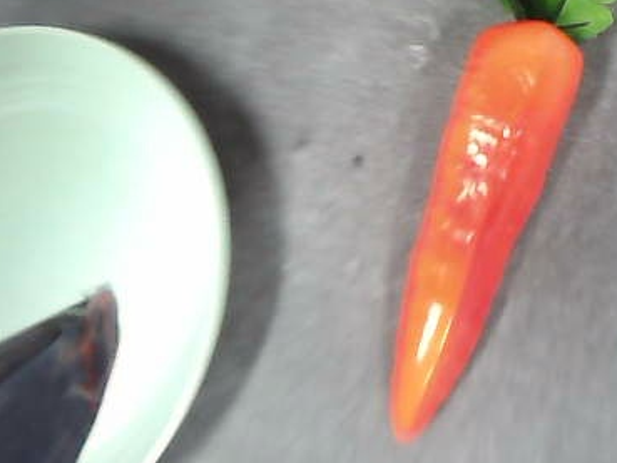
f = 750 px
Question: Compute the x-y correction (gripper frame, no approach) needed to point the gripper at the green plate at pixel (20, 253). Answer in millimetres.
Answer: left: 143 / down: 68

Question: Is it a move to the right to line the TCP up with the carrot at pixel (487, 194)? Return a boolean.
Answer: True

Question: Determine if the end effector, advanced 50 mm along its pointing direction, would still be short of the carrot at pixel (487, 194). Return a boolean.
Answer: True

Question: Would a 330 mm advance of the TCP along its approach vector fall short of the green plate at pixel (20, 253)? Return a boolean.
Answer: False

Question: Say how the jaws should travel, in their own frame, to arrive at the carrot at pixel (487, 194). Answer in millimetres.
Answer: right: 34 / down: 23 / forward: 105

